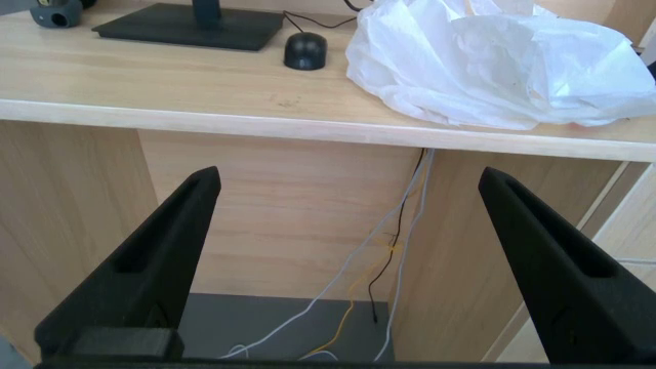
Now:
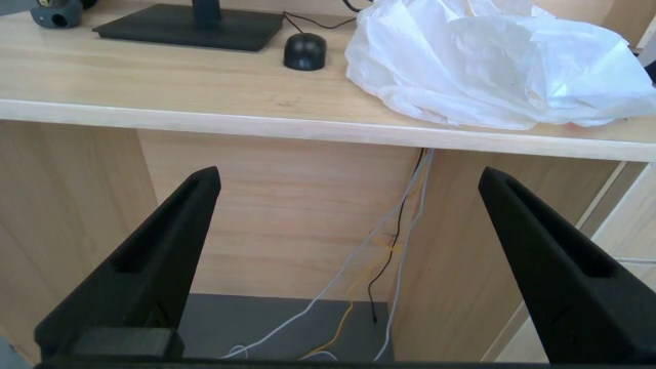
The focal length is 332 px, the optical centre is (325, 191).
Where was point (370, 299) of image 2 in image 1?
[371, 299]
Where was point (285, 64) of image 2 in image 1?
[285, 63]
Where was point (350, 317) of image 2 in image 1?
[350, 316]
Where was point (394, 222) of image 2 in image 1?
[394, 222]
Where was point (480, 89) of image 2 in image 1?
[481, 89]
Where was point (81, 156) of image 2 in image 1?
[81, 156]
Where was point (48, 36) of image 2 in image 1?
[48, 35]
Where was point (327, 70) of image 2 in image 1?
[327, 69]
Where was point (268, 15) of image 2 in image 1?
[268, 15]
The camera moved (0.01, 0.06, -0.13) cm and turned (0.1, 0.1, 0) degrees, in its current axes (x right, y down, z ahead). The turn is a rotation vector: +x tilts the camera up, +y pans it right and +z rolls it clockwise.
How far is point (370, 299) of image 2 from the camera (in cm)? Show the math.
Match in image 1: (371, 299)
Lens distortion: small
With the camera's turn undone = (371, 299) rotated by (-0.1, -0.1, 0) degrees = (370, 300)
Parallax in y = 300 − 299 = 1 px, too small to triangulate
Estimated depth ≈ 112.9 cm
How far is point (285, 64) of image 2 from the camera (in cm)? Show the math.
Match in image 1: (285, 63)
Lens distortion: small
With the camera's turn undone = (285, 63) rotated by (-0.1, -0.1, 0) degrees = (284, 64)
Parallax in x = 284 − 285 = -1 px, too small to triangulate
Estimated depth ≈ 40.5 cm
